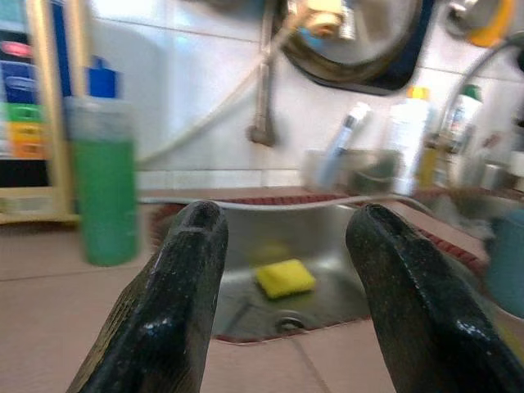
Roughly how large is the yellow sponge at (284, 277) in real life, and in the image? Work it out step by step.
Actual size ≈ 9.8 cm
Edges: (259, 284), (309, 272)
Size in pixels = √((309 - 259)² + (284 - 272)²) = 51 px
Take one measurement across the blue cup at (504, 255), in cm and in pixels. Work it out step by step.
Actual size ≈ 9.3 cm
Edges: (504, 217), (504, 309)
Size in pixels = 309 - 217 = 92 px
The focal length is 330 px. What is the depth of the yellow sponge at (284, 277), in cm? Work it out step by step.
Distance from the camera = focal length × actual size / size in pixels = 330 × 9.8 / 51 = 63.4 cm
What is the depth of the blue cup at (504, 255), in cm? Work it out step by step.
Distance from the camera = focal length × actual size / size in pixels = 330 × 9.3 / 92 = 33.4 cm
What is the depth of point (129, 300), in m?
0.064
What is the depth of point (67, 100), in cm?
35.4
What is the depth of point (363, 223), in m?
0.096
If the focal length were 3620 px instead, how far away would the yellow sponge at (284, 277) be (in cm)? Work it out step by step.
Distance from the camera = focal length × actual size / size in pixels = 3620 × 9.8 / 51 = 695.6 cm
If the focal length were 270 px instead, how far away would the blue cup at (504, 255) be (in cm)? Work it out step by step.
Distance from the camera = focal length × actual size / size in pixels = 270 × 9.3 / 92 = 27.3 cm
